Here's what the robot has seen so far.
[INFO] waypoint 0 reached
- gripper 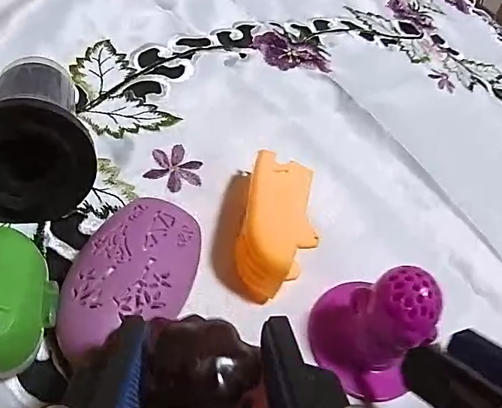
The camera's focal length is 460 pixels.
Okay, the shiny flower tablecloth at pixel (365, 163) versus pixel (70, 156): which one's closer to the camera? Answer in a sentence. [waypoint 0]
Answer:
The closer one is pixel (70, 156).
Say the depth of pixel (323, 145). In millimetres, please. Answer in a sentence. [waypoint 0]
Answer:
I'd say 262 millimeters.
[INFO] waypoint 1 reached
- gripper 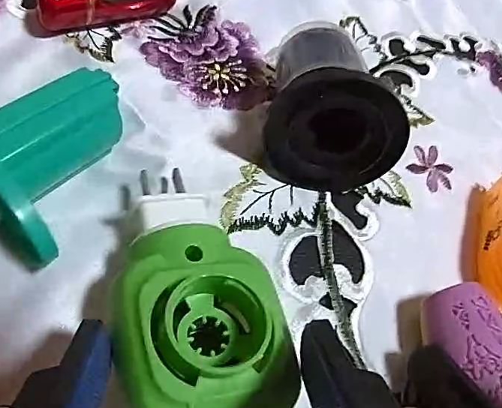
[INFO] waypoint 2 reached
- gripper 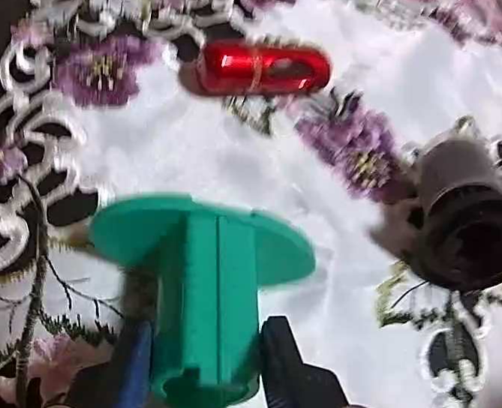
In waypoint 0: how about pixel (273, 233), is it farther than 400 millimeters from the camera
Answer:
No
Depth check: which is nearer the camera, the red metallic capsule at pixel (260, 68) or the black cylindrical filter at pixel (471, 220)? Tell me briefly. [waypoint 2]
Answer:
Closer: the black cylindrical filter
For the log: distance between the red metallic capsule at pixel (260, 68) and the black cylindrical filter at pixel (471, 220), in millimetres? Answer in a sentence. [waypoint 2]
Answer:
That's roughly 120 millimeters.
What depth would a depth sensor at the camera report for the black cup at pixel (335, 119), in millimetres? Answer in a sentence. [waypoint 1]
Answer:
It's about 175 millimeters away.
